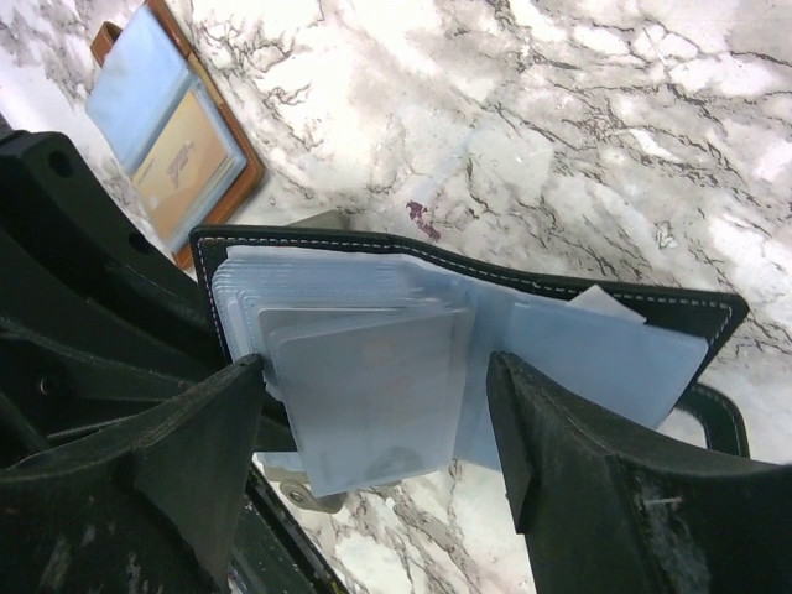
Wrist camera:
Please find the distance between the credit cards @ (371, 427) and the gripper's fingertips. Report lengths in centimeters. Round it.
3 centimeters
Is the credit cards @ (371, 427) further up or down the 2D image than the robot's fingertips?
down
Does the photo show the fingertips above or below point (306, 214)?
below
